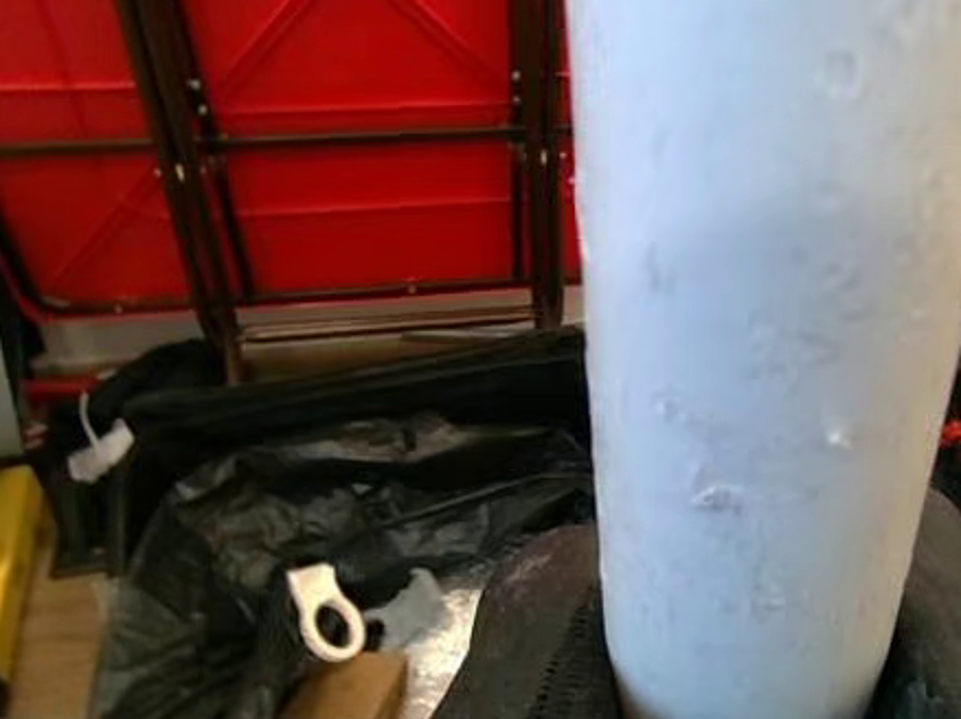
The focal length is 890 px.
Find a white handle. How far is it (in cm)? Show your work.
Location: (314, 586)
Opposite edges: (316, 566), (341, 661)
Size in pixels = sqrt((341 - 316)^2 + (661 - 566)^2) = 98 px
Actual size ≈ 8.8 cm
Distance = focal length * actual size / size in pixels = 890 * 8.8 / 98 = 79.9 cm
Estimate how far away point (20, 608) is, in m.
0.946
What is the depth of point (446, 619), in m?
0.804
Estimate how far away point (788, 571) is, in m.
0.063
